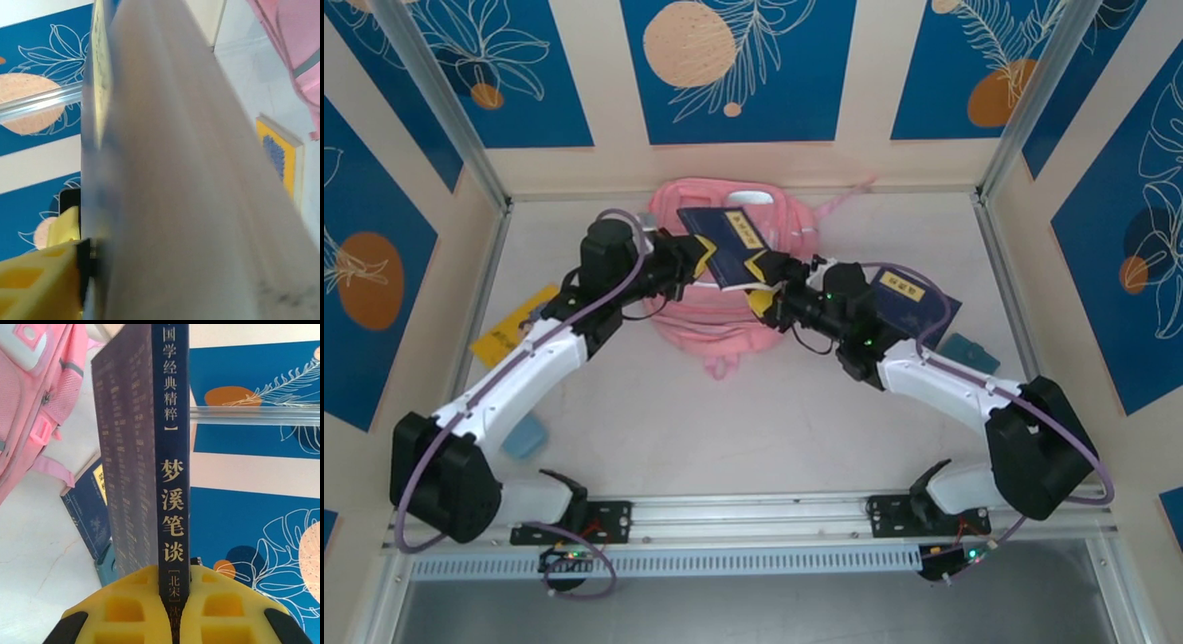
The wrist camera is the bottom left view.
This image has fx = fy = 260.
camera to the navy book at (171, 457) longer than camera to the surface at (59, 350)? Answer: no
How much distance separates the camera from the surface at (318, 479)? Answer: 69.5 centimetres
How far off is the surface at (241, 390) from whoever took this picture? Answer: 68.7 centimetres
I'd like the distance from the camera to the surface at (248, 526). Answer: 72.0 centimetres
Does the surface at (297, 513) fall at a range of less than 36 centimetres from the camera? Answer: no
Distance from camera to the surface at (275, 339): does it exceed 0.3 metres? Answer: yes
